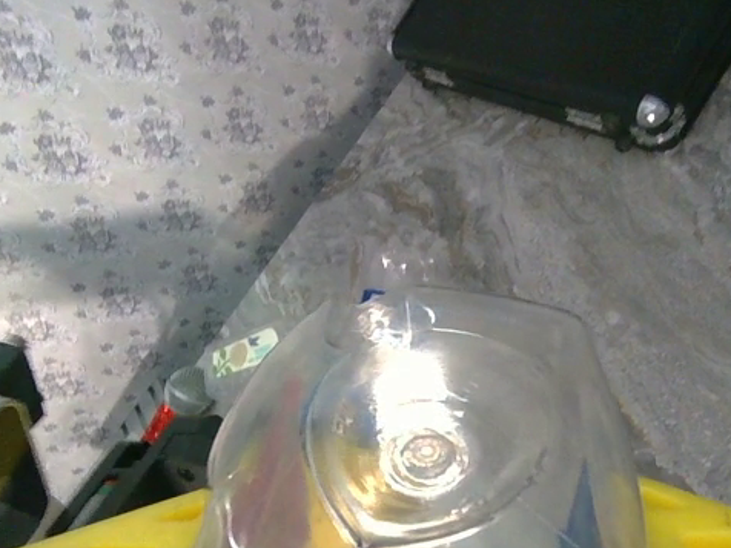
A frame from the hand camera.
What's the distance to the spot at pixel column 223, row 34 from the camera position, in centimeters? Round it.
58 cm
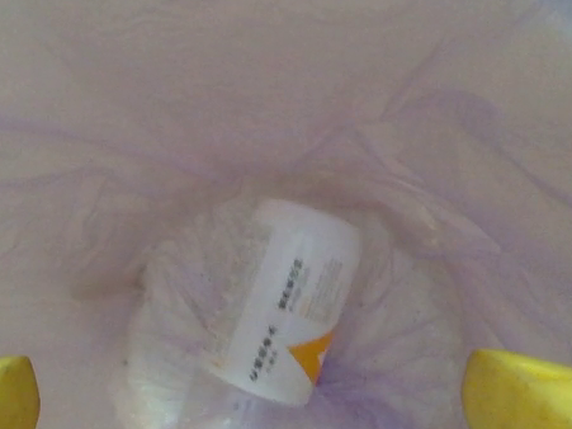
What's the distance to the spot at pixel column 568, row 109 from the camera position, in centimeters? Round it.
32 cm
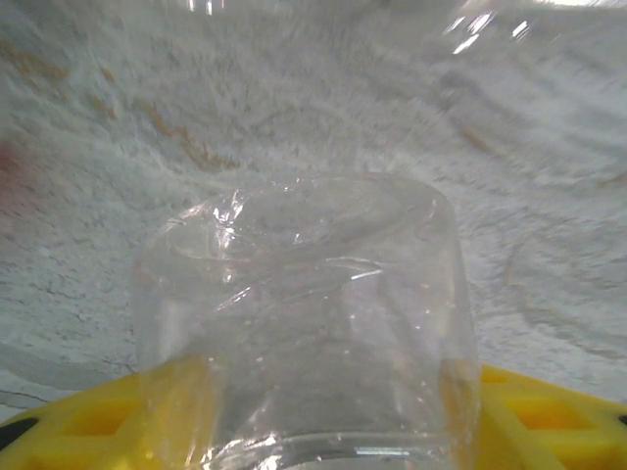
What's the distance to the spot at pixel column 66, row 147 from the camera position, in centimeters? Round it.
12 cm
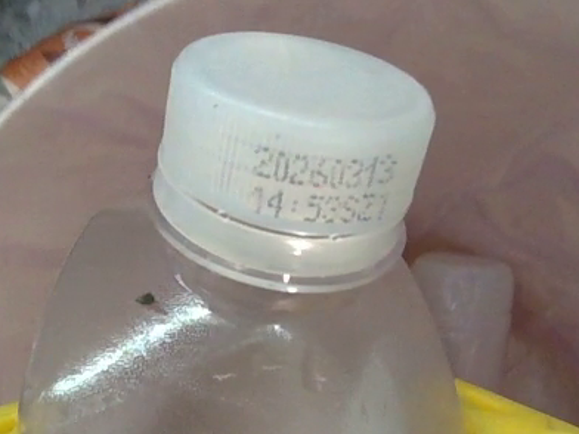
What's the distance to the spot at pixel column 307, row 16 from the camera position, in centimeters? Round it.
16 cm
